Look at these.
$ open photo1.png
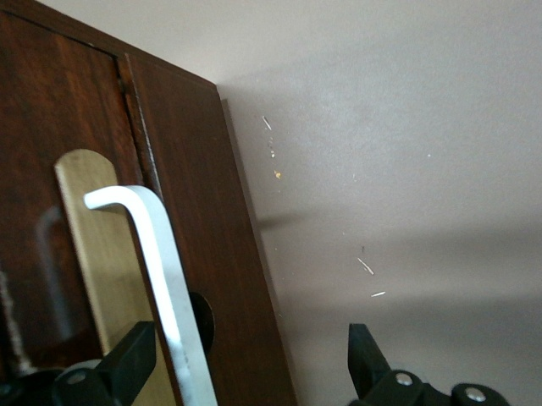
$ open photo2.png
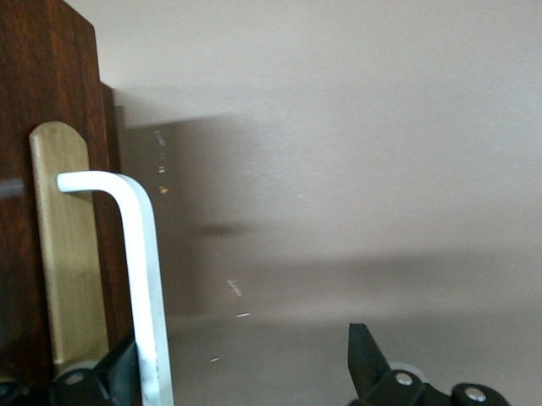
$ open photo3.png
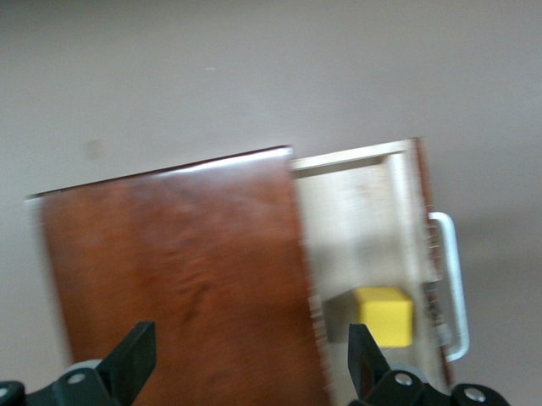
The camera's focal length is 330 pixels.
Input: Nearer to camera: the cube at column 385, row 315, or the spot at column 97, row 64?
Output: cube at column 385, row 315
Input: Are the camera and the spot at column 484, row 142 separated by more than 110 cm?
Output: No
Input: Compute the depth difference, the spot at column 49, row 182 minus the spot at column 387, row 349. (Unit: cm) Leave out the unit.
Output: 14.2
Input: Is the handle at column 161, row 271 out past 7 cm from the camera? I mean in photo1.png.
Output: Yes
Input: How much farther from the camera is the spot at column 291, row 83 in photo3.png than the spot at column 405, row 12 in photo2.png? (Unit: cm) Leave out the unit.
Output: 23.7
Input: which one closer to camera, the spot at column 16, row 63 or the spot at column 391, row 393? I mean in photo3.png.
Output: spot at column 391, row 393
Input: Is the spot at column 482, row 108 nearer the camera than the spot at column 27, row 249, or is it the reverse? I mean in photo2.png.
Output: spot at column 27, row 249
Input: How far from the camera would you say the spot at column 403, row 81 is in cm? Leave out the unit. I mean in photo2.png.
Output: 25.7
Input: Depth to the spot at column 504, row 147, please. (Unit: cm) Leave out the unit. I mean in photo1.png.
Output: 21.5
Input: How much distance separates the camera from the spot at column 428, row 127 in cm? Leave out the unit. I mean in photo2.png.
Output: 25.6
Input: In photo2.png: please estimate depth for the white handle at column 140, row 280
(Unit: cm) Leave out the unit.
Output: 12.4
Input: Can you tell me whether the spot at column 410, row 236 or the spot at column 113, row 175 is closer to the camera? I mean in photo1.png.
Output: spot at column 113, row 175
